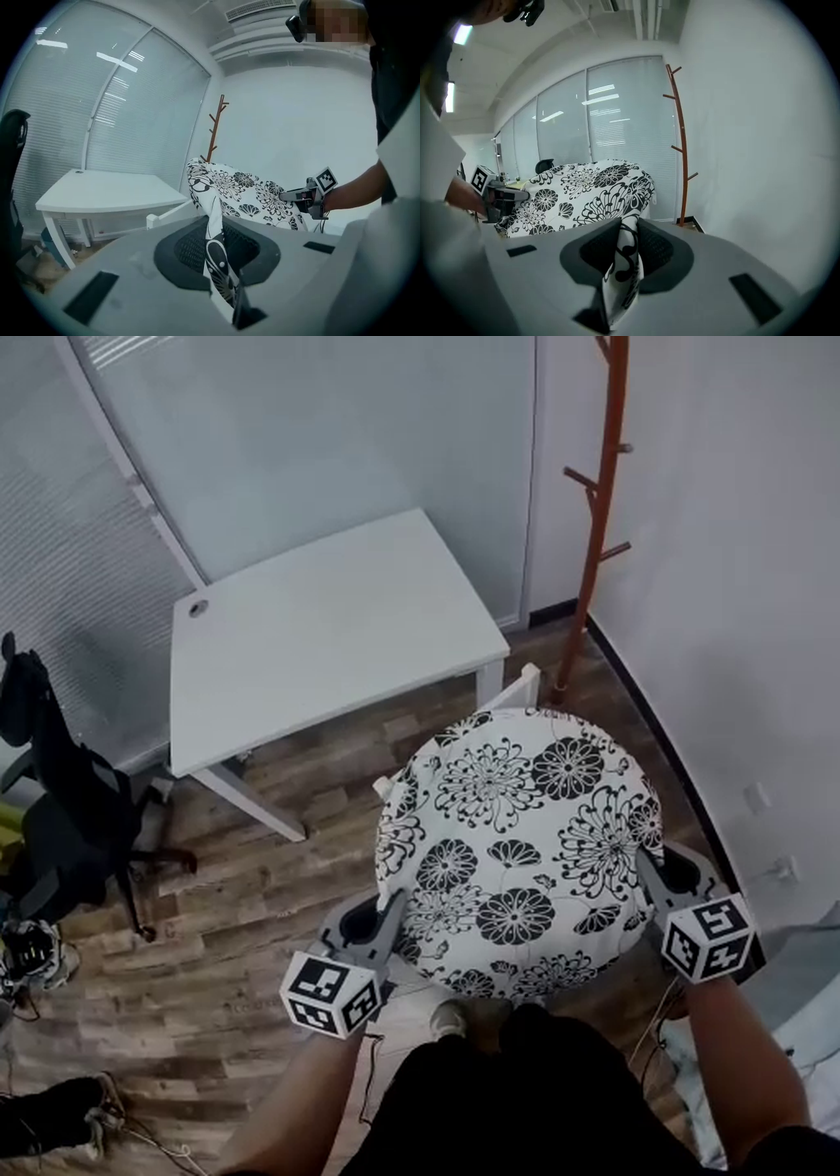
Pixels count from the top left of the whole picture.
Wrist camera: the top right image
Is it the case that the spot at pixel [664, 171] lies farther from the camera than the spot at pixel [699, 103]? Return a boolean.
true

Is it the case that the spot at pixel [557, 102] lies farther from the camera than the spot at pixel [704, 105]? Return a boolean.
true

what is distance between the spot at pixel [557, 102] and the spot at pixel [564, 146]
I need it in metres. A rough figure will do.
Around 0.60 m, point to point.

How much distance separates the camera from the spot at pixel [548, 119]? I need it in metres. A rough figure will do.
Estimated at 1.09 m.

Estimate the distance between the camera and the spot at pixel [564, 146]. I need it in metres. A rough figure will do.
Looks like 1.21 m.

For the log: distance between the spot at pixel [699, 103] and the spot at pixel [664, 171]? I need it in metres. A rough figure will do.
I get 0.81 m.

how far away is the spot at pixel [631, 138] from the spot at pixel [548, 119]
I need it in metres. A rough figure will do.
Roughly 1.23 m in a straight line.

